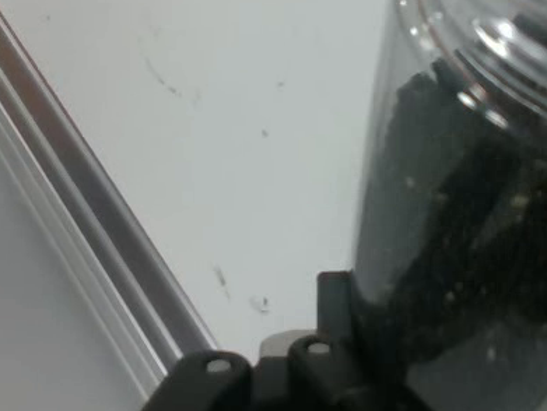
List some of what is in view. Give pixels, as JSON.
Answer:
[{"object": "jar", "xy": [539, 186]}]

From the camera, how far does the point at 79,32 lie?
1.793ft

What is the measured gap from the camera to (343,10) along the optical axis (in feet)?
1.174

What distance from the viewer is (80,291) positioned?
69.7 centimetres

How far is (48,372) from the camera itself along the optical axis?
66.9cm

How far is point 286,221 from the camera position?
42.3 cm

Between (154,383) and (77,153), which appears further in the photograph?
(77,153)

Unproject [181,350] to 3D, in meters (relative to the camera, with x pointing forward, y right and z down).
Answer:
(0.640, -0.068, 0.107)

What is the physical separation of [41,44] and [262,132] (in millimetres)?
241

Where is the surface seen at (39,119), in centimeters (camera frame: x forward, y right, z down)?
(76.0, -20.5, -7.6)

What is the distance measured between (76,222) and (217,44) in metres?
0.307

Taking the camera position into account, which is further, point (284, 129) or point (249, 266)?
point (249, 266)

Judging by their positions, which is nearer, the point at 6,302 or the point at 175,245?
the point at 175,245

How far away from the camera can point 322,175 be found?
393 mm

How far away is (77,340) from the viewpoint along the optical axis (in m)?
0.689

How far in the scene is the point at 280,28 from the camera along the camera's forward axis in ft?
1.286

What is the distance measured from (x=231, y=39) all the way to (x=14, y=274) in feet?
1.225
